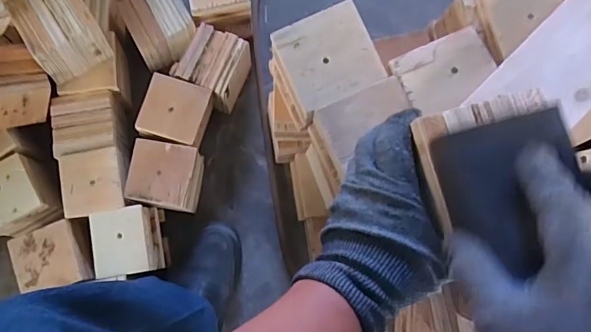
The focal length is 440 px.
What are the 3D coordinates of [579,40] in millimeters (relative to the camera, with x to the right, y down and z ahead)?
(264, -117, 468)

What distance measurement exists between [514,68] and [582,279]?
27.8 centimetres

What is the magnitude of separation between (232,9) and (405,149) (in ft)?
1.431

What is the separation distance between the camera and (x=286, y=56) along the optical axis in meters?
0.466

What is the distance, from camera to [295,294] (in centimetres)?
31.8

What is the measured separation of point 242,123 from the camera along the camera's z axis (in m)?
0.726

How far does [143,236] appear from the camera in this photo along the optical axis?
0.590m

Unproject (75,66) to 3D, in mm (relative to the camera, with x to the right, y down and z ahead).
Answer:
(-319, -144, 611)

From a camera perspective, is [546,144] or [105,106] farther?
[105,106]

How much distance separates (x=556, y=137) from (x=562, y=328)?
0.405 ft

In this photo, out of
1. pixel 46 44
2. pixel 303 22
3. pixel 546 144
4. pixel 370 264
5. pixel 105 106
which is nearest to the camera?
pixel 546 144

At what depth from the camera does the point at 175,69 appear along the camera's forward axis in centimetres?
65.8

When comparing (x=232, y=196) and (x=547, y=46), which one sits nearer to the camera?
(x=547, y=46)

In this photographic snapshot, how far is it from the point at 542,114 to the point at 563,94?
17.8 centimetres

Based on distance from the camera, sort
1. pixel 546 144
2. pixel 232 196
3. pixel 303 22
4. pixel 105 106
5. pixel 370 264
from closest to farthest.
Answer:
pixel 546 144 → pixel 370 264 → pixel 303 22 → pixel 105 106 → pixel 232 196

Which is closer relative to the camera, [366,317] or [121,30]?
[366,317]

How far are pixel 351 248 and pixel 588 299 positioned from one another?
14.5 centimetres

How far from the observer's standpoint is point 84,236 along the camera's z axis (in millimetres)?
606

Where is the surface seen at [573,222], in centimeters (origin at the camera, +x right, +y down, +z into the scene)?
(14.7, 3.1, 26.1)

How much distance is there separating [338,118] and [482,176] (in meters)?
0.180

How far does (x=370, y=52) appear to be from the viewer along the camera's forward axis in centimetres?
47.3

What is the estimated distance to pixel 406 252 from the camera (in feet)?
1.091

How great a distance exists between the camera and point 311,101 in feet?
1.509
